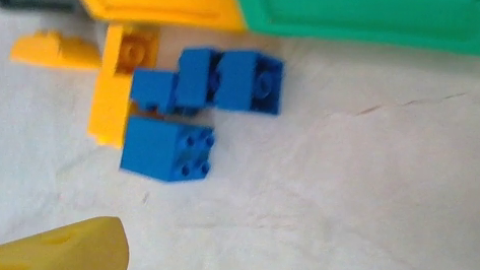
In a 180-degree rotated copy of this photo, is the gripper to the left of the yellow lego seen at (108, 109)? Yes
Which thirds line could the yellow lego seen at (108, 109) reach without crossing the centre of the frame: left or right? Left
